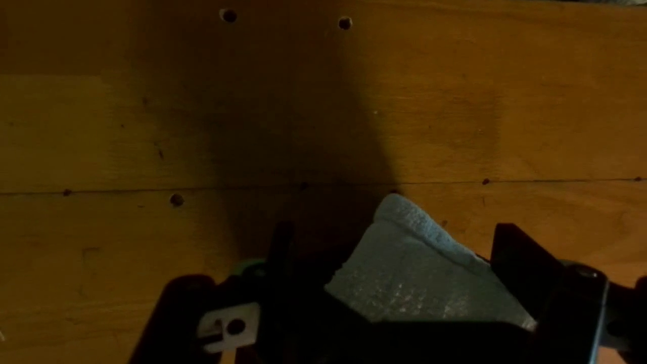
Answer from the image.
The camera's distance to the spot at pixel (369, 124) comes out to two hundred seventy-five millimetres.
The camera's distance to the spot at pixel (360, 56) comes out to two hundred sixty-eight millimetres.
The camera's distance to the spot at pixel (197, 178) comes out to two hundred fifty-nine millimetres.
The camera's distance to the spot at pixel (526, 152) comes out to three hundred millimetres.
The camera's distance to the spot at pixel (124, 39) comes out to two hundred forty-two millimetres.
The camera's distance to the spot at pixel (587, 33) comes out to two hundred ninety-seven millimetres.
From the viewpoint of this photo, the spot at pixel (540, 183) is three hundred six millimetres away.
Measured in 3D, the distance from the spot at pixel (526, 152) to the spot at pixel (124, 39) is three hundred eight millimetres.
